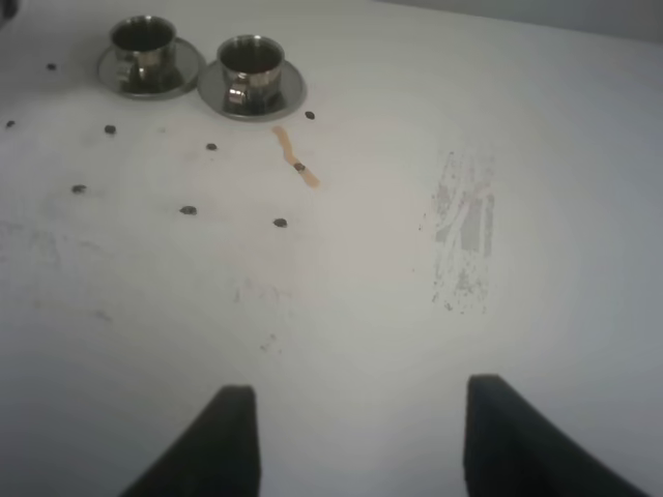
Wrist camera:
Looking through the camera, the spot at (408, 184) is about 20.8 in away.
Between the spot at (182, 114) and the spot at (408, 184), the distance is 8.3 in.
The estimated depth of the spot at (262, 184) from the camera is 20.4 in.
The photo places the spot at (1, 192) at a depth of 19.3 in.
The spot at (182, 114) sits 22.2 in from the camera.
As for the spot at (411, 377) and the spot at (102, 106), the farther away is the spot at (102, 106).
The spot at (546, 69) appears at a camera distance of 25.5 in.
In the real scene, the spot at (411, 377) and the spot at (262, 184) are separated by 8.0 in, point to point.
